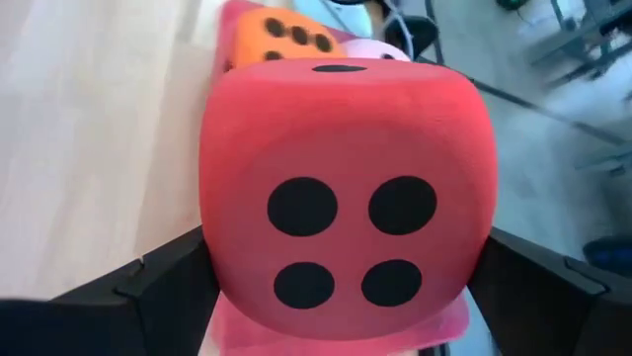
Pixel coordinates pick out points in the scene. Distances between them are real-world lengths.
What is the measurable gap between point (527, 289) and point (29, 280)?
0.24 meters

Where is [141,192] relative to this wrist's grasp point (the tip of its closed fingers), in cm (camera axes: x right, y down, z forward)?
(-13.0, -0.8, 11.4)

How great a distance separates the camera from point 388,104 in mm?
70

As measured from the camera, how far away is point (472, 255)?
0.285ft

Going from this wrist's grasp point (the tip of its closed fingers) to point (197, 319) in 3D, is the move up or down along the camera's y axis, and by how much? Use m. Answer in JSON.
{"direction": "down", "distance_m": 0.018}

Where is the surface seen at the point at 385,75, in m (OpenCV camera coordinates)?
(0.017, -0.024, 0.077)

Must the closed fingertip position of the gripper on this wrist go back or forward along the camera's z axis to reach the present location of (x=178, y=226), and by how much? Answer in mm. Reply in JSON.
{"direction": "forward", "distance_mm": 117}

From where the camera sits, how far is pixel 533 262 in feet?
0.24

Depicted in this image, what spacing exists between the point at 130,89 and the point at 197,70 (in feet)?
0.18

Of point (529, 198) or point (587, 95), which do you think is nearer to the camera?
point (529, 198)

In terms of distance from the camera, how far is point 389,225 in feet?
0.26

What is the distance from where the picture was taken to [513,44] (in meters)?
2.65

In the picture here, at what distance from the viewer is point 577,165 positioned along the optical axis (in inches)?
97.46

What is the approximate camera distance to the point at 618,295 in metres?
0.06

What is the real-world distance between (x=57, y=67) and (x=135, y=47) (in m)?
0.06

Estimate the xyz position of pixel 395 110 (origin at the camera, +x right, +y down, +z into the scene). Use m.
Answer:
(0.018, -0.015, 0.070)

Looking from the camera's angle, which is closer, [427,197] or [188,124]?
[427,197]

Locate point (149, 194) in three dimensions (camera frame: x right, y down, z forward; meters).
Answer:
(-0.115, 0.012, 0.225)

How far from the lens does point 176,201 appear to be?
0.759 ft

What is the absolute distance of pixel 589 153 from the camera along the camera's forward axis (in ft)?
8.68

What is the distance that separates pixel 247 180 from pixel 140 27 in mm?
258

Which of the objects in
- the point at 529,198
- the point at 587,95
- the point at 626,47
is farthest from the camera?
the point at 587,95

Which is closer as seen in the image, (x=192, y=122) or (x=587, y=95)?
(x=192, y=122)

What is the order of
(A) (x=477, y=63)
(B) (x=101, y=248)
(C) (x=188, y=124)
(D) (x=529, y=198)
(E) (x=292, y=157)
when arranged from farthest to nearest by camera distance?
(A) (x=477, y=63)
(D) (x=529, y=198)
(C) (x=188, y=124)
(B) (x=101, y=248)
(E) (x=292, y=157)

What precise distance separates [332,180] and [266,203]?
0.02 meters

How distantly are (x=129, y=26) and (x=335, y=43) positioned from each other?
16.7cm

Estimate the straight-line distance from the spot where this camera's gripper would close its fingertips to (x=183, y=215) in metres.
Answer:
0.16
